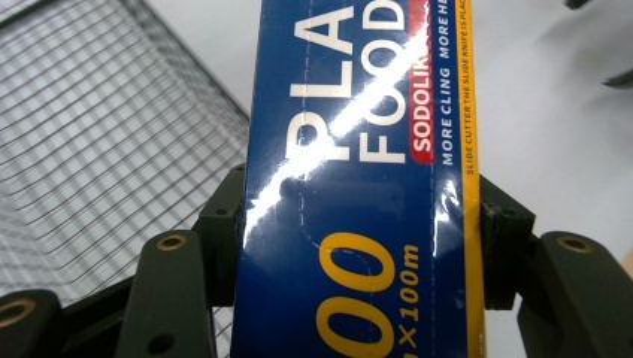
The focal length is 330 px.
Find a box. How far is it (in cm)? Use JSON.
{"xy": [362, 287], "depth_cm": 7.1}
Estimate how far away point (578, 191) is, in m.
0.254
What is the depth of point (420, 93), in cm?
7.9
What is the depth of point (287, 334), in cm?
7.0
